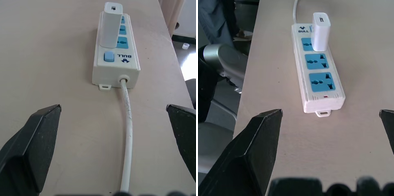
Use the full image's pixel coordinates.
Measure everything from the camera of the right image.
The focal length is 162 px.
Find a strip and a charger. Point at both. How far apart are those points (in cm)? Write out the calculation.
Strip: at (319, 77), depth ≈ 23.5 cm
Charger: at (321, 31), depth ≈ 23.8 cm
Gap in the image plane ≈ 6.8 cm
Depth gap = 23.8 − 23.5 = 0.3 cm
Straight-line distance = √(gap in the image plane² + depth gap²) = √(6.8² + 0.3²) = 6.8 cm
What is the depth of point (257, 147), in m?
0.065
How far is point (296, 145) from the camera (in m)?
0.211
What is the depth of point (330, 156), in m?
0.203
